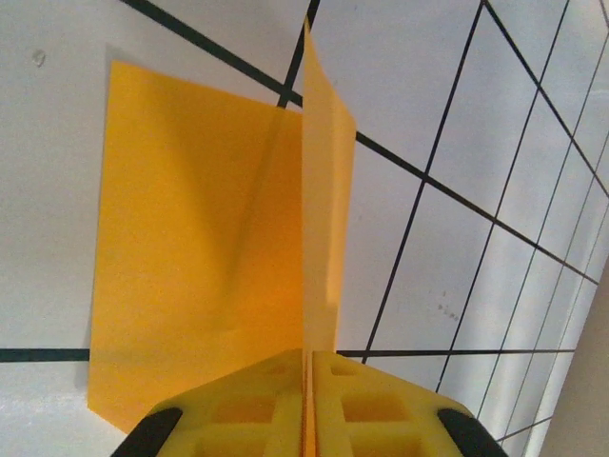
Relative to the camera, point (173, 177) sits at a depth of 11.6 centimeters.
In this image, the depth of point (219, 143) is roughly 12.3 centimeters.
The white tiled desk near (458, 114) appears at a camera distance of 20.8 centimeters.
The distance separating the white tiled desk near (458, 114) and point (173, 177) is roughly 16.3 centimeters.
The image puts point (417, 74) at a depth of 17.8 centimeters.
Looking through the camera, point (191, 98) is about 11.4 centimeters away.
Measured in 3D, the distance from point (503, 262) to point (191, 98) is 27.2 centimeters.
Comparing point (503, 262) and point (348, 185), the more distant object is point (503, 262).
